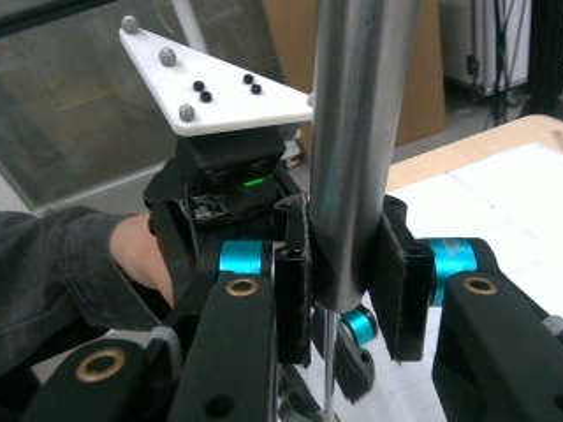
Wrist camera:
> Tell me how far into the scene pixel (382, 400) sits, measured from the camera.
About 297 millimetres.
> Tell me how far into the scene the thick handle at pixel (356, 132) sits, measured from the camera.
About 72 millimetres.
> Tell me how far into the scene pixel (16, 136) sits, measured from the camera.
About 2392 millimetres.
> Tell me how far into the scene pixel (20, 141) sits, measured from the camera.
About 2410 millimetres.
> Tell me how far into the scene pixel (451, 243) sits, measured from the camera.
About 82 millimetres.
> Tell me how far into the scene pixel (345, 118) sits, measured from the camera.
About 71 millimetres.
